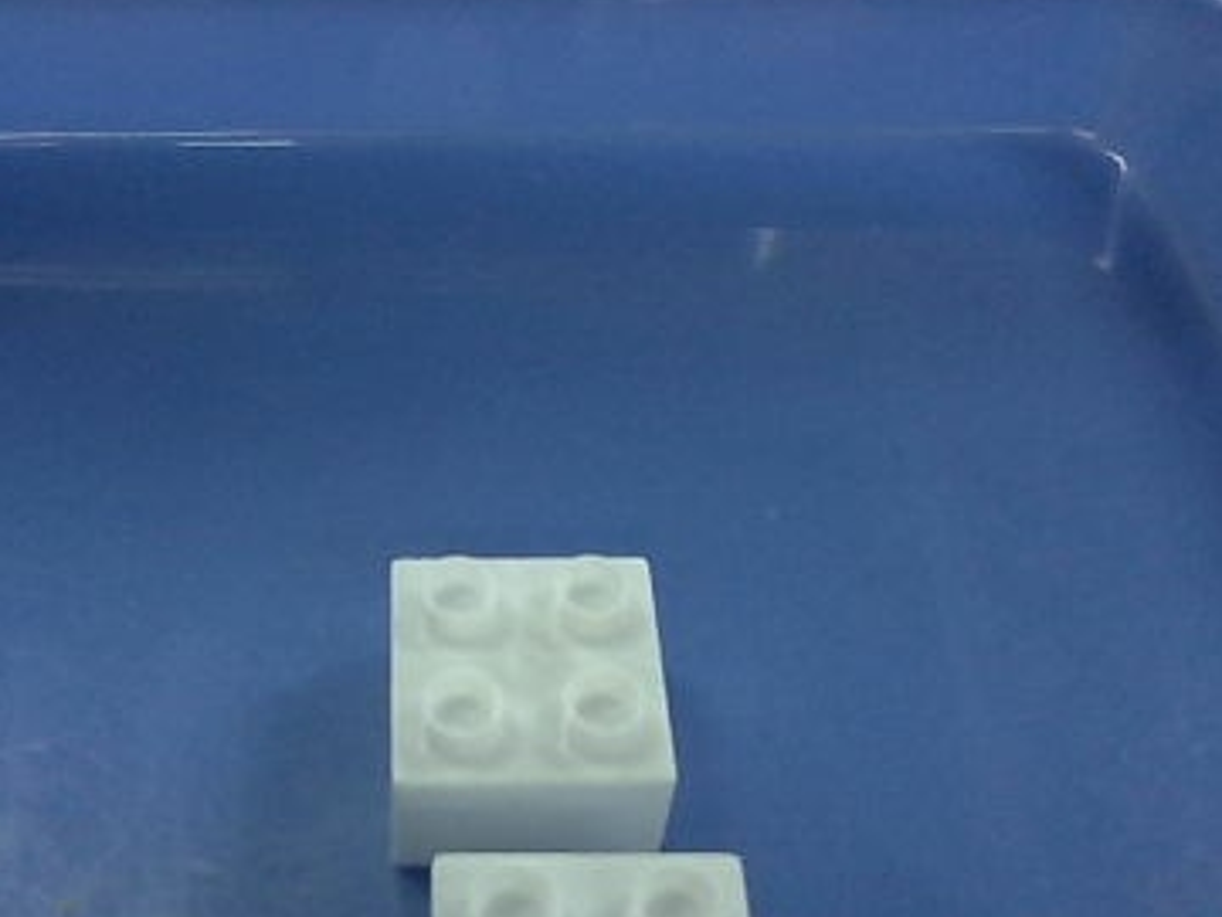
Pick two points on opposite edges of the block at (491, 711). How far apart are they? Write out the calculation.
True size ~ 3.2 cm
Edge pixels: (392, 711), (667, 711)
Size in pixels = 667 - 392 = 275 px
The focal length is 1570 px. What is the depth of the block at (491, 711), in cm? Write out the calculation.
Depth = focal length * true size / size in pixels = 1570 * 3.2 / 275 = 18.3 cm
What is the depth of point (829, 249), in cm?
26.6
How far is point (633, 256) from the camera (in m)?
0.263
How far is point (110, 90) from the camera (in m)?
0.272
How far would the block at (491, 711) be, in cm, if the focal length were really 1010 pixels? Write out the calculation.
Depth = focal length * true size / size in pixels = 1010 * 3.2 / 275 = 11.8 cm
